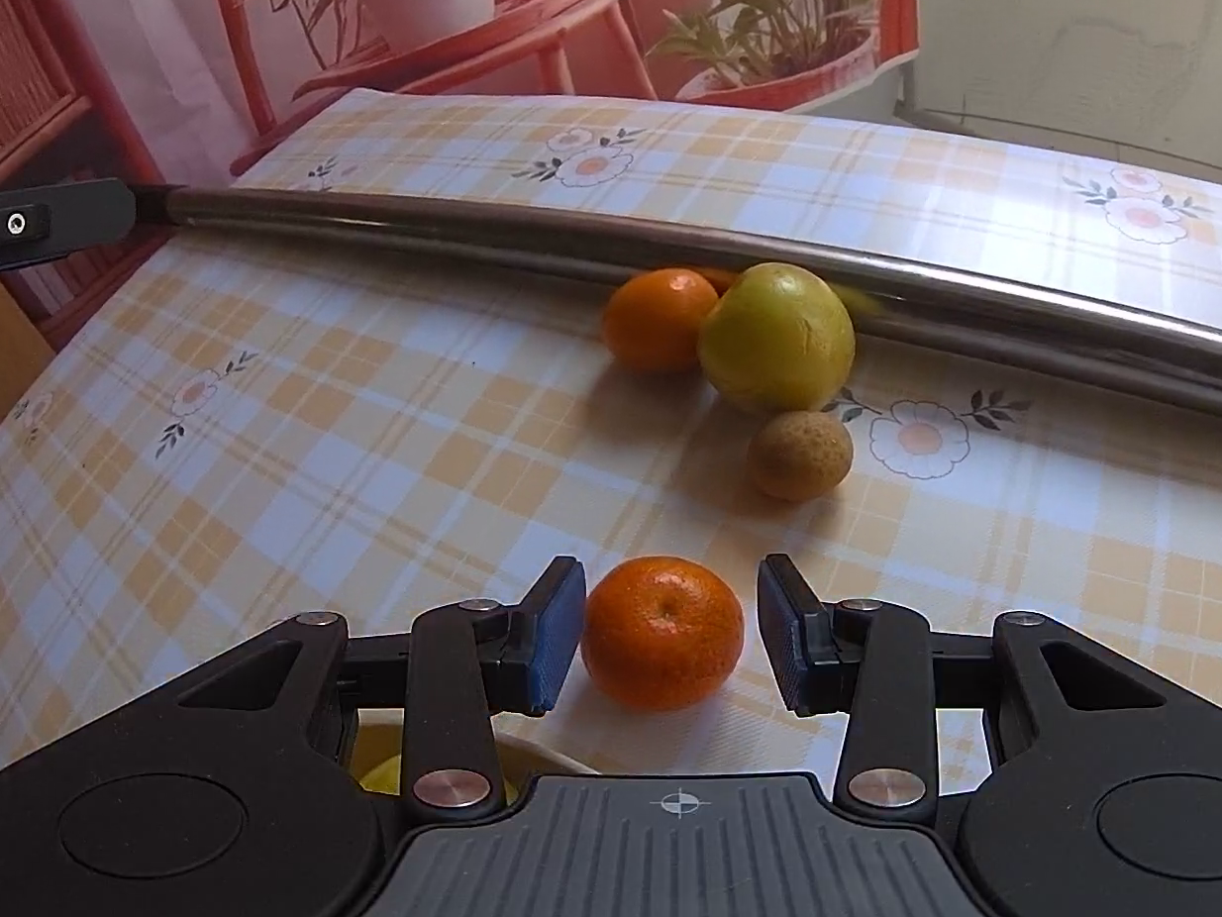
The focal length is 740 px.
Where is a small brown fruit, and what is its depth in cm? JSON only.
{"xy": [797, 455], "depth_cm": 19.8}
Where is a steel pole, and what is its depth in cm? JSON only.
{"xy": [1053, 321], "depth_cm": 20.6}
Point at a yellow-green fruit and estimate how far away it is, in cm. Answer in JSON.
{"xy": [777, 336], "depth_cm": 20.6}
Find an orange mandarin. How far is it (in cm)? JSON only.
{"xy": [663, 633], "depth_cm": 16.3}
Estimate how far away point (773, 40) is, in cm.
87.6
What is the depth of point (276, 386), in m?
0.30
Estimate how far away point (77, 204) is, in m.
0.14
